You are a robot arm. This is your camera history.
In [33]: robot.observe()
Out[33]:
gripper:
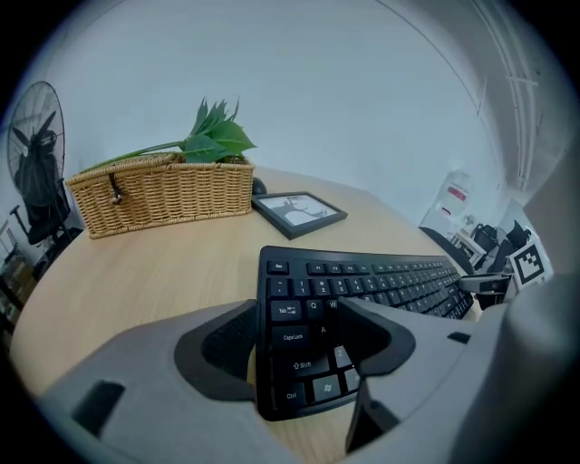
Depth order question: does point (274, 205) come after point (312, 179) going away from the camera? no
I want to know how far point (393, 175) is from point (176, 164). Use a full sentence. The straight-line distance between point (393, 175) and point (176, 164) is 111.3 centimeters.
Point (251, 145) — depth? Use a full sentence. From the look of it, point (251, 145) is 19.6 centimeters from the camera.
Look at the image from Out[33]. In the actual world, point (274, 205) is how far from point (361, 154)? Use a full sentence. The estimated distance from point (361, 154) to point (274, 205) is 71.8 centimeters.
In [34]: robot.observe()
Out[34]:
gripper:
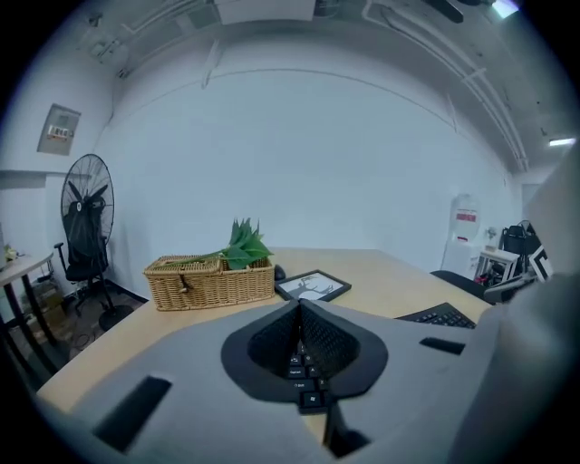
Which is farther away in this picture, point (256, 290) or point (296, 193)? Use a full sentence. For point (256, 290) versus point (296, 193), the deeper object is point (296, 193).
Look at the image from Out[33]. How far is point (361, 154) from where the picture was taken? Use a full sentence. The depth of point (361, 154) is 69.1 centimeters.
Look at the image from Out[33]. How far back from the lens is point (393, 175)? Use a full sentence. Point (393, 175) has a depth from the camera of 78.4 centimeters.
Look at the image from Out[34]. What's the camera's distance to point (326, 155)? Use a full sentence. The camera is separated from point (326, 155) by 79.0 centimeters.
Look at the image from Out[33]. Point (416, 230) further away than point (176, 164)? yes
